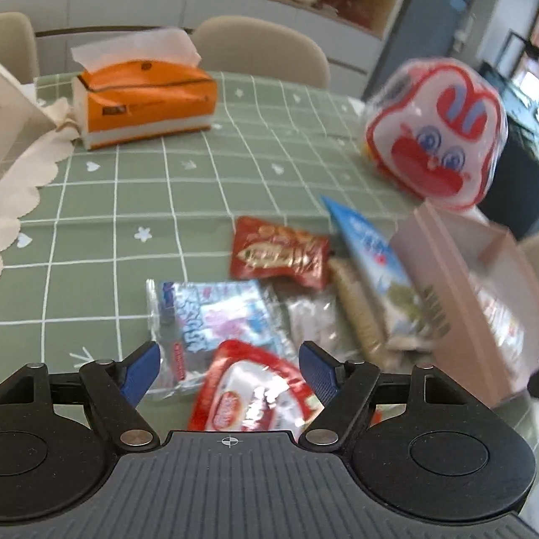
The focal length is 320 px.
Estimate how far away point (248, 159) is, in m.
0.338
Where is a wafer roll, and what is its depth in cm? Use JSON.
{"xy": [354, 304], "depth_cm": 21.9}
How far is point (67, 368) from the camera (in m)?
0.164
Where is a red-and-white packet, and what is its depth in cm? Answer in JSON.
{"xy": [249, 396], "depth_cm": 16.1}
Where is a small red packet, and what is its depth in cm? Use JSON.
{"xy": [278, 253], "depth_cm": 23.4}
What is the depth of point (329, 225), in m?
0.297
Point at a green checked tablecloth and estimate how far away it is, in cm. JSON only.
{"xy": [144, 169], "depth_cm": 28.9}
